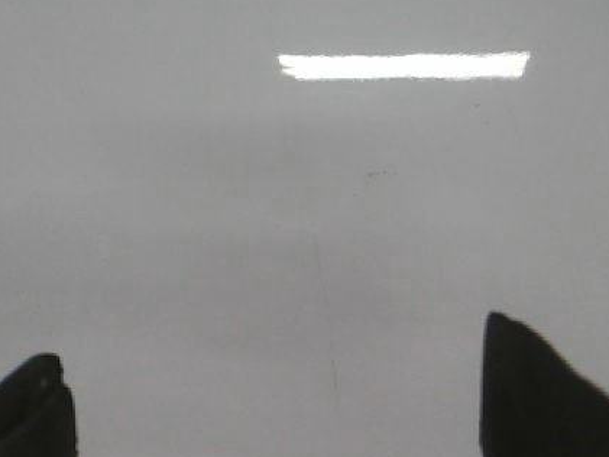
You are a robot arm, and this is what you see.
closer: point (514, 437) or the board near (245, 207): point (514, 437)
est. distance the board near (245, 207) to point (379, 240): 65 millimeters
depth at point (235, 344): 351 millimeters
